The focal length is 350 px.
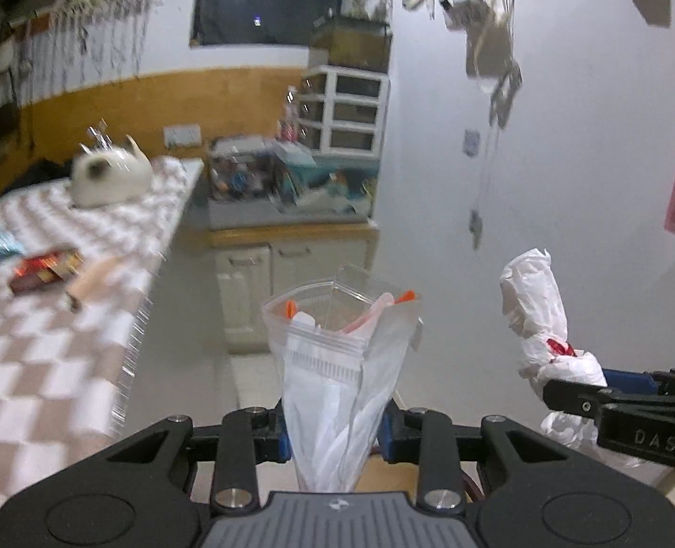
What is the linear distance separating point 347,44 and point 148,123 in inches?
37.01

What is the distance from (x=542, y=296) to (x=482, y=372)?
1.895 ft

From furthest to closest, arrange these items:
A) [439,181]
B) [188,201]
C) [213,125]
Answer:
1. [213,125]
2. [439,181]
3. [188,201]

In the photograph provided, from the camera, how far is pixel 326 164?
1.11 meters

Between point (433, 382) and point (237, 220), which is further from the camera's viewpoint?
point (237, 220)

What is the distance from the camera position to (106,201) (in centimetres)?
52.8

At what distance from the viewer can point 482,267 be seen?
2.325 ft

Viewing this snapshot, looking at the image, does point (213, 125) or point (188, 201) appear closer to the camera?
point (188, 201)

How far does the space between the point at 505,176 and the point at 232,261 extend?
845mm

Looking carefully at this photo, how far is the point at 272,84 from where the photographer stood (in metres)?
1.42

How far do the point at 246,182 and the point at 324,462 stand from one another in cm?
125.8

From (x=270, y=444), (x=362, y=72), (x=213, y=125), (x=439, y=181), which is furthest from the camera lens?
(x=213, y=125)

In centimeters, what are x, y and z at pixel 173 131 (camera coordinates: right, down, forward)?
(-72.3, -65.3, 137.1)

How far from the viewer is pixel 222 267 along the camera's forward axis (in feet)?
3.66

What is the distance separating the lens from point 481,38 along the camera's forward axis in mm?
571

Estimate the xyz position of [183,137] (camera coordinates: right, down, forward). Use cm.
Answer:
(-68.3, -63.0, 139.6)

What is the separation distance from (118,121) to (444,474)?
68.25 inches

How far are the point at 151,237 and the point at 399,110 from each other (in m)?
0.87

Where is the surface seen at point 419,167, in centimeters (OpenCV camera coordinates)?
(22.4, -29.8, 93.1)

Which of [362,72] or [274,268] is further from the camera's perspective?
[274,268]

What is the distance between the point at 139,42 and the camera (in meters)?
1.14

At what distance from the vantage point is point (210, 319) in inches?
29.09

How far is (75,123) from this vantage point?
3.877ft
